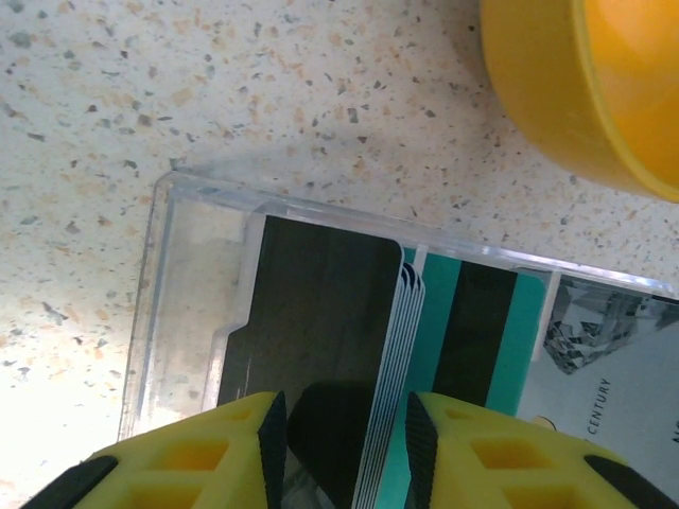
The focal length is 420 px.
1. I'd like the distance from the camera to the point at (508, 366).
9.9 cm
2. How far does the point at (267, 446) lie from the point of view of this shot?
7.5 cm
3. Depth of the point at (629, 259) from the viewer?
19.3 cm
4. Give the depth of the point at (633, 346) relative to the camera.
12.1 cm
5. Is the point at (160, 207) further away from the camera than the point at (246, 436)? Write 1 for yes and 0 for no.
1
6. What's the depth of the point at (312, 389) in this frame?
9.4 cm
